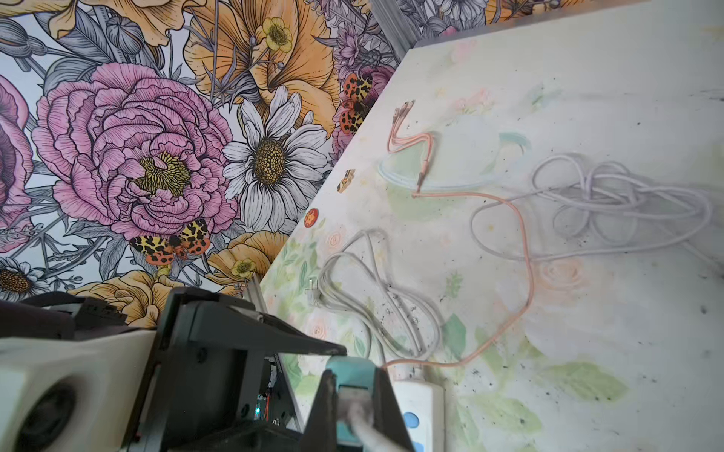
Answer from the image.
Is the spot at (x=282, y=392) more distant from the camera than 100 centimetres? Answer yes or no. no
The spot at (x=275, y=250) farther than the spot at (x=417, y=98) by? 21.0 centimetres
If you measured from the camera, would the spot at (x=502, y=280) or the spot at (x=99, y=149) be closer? the spot at (x=502, y=280)
